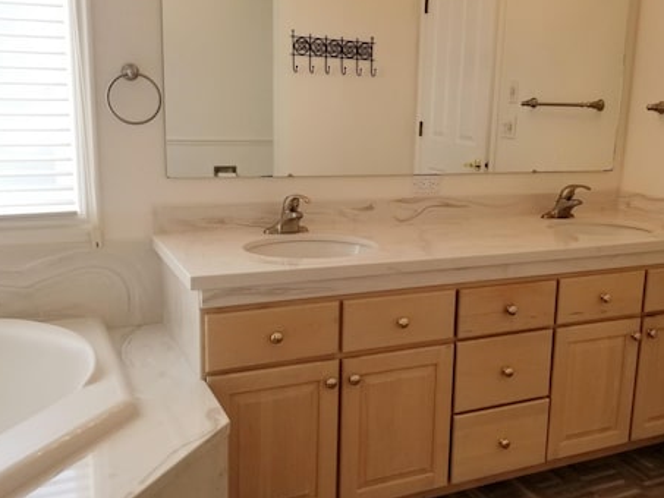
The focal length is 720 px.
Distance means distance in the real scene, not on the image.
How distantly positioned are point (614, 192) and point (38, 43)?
7.33 ft

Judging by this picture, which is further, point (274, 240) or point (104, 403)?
point (274, 240)

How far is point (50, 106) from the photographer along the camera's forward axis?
2.12m

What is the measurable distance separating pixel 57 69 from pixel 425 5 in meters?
1.23

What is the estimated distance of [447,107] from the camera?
2.60 meters

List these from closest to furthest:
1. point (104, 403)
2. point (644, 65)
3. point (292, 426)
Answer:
point (104, 403) < point (292, 426) < point (644, 65)

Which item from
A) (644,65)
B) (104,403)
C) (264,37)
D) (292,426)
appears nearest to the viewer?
(104,403)

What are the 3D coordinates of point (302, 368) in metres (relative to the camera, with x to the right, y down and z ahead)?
(-0.08, 0.32, 1.91)

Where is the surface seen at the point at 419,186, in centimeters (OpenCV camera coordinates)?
(32, -23, 261)

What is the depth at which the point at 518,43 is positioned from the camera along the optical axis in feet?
8.88

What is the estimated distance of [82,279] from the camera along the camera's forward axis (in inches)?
87.1

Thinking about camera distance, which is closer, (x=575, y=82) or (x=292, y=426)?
(x=292, y=426)

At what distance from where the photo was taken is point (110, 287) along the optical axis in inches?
88.5

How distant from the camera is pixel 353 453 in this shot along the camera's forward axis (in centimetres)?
202

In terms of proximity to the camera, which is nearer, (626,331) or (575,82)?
(626,331)

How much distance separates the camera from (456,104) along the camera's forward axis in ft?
8.61

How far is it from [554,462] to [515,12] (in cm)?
164

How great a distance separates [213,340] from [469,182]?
1.31 metres

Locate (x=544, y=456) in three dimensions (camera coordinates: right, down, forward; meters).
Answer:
(0.69, 0.68, 2.30)

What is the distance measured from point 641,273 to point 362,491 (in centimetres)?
117

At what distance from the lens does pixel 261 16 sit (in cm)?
227

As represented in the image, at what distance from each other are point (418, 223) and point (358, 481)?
0.97 metres

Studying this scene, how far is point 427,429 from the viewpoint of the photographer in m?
2.11
